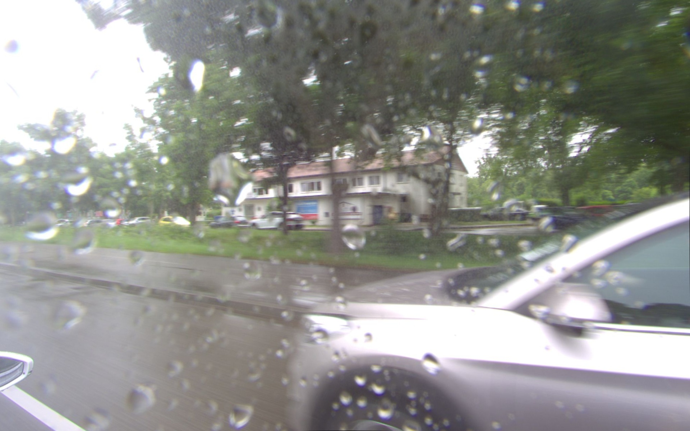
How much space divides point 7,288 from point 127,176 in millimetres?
27162

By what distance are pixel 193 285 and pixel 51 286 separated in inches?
155

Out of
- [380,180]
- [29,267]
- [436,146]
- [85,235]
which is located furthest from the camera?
[380,180]

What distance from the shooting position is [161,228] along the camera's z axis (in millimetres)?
26131

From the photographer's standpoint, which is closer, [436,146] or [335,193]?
[335,193]

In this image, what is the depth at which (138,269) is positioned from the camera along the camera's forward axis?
963 centimetres

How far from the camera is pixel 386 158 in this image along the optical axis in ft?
107

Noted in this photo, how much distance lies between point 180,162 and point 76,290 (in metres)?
21.6

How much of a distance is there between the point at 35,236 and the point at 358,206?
80.5 feet

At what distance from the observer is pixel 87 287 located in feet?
26.5

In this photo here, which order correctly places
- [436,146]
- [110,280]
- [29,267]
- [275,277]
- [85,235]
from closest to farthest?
[275,277] → [110,280] → [29,267] → [85,235] → [436,146]

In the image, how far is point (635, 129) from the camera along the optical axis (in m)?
14.5

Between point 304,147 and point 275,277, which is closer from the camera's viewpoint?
point 275,277

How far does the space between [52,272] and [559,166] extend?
142ft

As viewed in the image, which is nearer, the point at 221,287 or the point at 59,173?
the point at 221,287

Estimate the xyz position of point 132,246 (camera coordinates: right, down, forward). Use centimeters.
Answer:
(-950, 107, 1577)

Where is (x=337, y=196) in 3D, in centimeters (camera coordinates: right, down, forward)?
(-22, -71, 1009)

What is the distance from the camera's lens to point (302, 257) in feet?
34.8

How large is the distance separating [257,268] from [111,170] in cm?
3130

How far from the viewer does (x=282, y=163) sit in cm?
1359

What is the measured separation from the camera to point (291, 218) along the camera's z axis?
2557 cm

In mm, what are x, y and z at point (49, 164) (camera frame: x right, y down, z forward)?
(-17853, -3344, 21255)

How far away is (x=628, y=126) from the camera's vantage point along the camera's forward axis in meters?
14.6
